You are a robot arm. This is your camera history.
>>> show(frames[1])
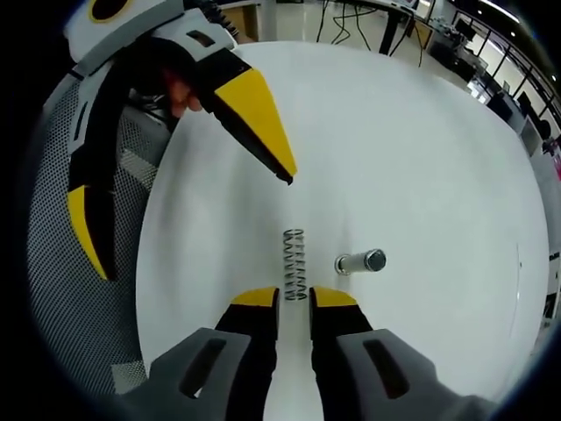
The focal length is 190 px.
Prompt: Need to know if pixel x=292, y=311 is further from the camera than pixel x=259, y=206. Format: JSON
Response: {"value": false}

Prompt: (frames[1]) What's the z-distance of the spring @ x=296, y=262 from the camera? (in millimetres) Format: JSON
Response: {"value_mm": 134}

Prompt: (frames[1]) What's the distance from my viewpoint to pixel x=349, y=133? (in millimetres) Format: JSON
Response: {"value_mm": 181}

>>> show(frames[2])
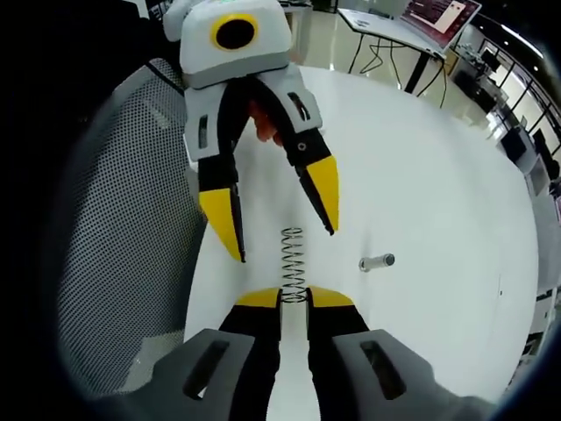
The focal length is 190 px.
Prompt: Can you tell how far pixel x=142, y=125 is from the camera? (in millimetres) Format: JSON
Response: {"value_mm": 135}

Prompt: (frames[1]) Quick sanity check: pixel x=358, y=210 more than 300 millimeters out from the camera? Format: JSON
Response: {"value": false}

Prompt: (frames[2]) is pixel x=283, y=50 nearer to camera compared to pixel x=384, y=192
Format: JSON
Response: {"value": true}

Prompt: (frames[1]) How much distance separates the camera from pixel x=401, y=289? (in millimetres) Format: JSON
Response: {"value_mm": 124}

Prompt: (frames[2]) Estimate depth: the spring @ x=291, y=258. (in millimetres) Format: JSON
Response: {"value_mm": 201}

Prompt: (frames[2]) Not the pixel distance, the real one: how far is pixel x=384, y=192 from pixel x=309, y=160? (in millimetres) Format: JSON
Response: {"value_mm": 171}

